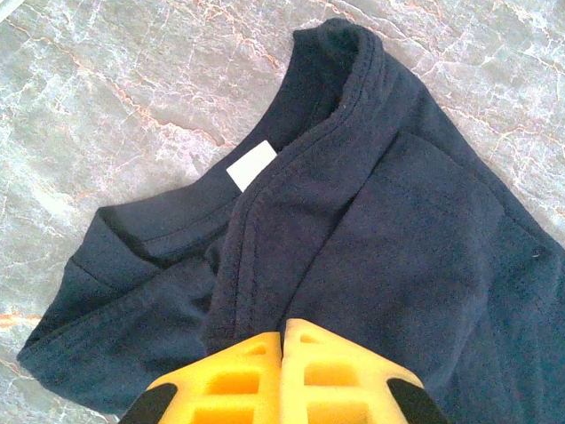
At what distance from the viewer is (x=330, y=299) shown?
0.518 feet

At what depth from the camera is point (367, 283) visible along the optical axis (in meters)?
0.165

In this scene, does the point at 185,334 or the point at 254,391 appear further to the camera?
the point at 185,334

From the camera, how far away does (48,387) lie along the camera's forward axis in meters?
0.168

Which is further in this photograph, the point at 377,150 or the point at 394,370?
the point at 377,150

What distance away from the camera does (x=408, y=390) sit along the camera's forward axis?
60 mm

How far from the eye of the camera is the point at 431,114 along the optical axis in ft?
0.580

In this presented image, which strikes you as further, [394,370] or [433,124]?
[433,124]

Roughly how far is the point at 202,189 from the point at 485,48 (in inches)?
6.52

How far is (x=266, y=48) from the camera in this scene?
0.580 ft

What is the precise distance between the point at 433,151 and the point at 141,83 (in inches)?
5.93

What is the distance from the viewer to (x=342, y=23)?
17.1cm

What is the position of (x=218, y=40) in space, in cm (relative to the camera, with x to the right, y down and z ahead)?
(-3.3, -8.7, 17.5)

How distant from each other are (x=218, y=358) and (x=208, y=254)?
10.6 cm

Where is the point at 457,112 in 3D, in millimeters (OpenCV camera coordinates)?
(93, -53, 186)

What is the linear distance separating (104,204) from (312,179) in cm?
10.9

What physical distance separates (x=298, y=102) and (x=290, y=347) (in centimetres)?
13.2

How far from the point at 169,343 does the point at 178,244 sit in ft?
0.159

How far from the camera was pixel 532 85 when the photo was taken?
18.7 cm

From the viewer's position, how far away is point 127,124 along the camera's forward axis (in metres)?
0.176

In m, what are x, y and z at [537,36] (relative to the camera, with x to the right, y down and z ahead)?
(0.134, -0.092, 0.184)
